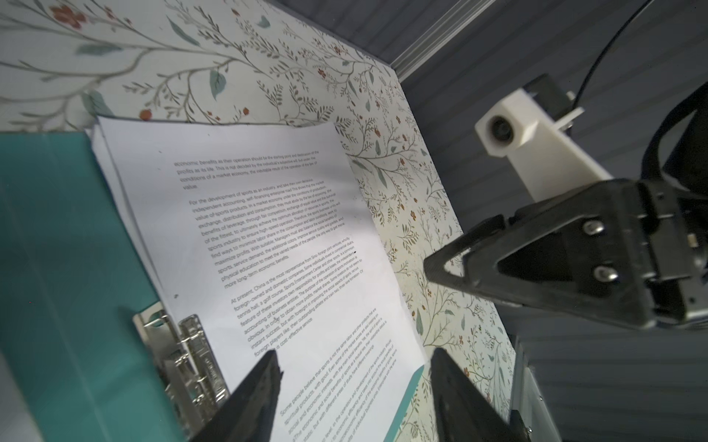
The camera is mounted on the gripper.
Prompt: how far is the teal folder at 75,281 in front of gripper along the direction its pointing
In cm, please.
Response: 4.1 cm

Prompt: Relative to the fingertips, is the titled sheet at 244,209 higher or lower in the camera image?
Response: Higher

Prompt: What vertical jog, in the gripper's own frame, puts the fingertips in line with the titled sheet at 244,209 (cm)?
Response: Up by 0.4 cm

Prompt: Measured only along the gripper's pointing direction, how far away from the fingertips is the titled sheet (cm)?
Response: 12.8 cm

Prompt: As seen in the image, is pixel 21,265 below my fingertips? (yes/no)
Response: No

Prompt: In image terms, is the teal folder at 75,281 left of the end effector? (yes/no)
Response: Yes

